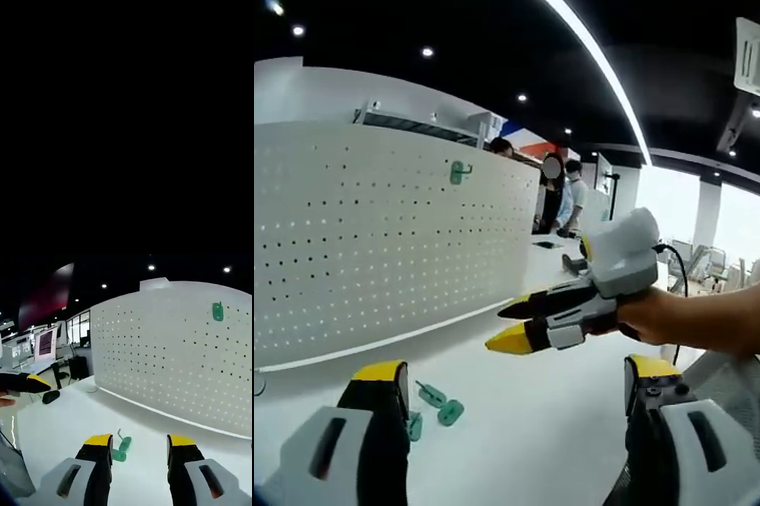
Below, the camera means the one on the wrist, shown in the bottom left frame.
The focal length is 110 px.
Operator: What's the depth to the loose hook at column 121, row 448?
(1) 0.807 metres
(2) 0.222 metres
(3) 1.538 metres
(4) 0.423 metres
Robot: 2
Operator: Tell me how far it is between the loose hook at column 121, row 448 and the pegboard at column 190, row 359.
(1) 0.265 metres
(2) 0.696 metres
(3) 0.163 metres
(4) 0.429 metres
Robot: 1
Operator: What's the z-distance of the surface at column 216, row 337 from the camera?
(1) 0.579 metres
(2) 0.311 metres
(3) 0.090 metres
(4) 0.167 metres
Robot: 4
